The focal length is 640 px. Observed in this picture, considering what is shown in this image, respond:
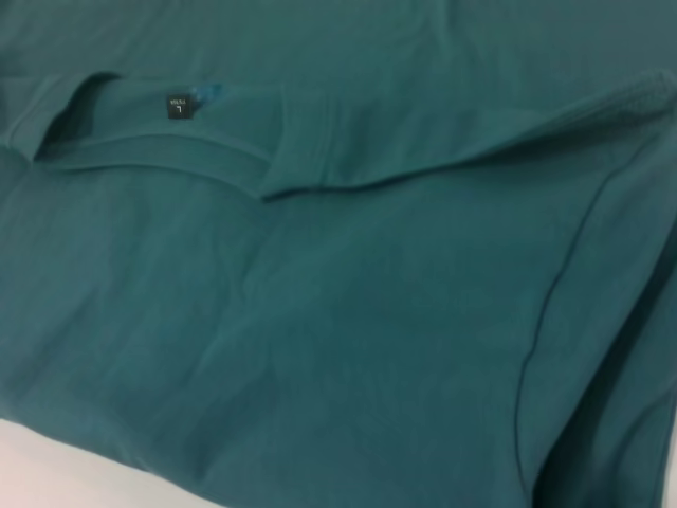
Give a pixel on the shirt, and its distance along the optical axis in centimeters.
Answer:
[317, 295], 28.4 centimeters

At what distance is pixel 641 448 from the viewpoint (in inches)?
8.53

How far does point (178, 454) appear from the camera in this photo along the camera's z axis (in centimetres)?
25.9

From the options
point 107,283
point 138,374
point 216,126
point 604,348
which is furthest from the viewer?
point 216,126

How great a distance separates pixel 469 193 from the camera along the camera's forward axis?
0.293m

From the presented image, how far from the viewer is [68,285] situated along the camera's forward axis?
33.0 cm

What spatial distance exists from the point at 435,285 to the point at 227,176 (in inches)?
5.30

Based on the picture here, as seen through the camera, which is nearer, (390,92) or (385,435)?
(385,435)

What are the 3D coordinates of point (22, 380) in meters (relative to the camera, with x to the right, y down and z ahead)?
(-0.150, 0.058, 0.303)

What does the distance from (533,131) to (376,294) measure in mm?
110

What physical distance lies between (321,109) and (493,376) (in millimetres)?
182

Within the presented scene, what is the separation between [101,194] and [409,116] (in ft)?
0.578

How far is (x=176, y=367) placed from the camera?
0.931 ft

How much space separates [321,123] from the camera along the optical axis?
346 millimetres

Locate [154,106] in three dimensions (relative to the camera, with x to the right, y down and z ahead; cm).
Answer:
(-11.5, -9.1, 39.3)

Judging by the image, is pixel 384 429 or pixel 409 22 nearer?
pixel 384 429

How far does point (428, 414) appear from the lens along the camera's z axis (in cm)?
24.1

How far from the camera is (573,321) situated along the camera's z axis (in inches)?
9.71
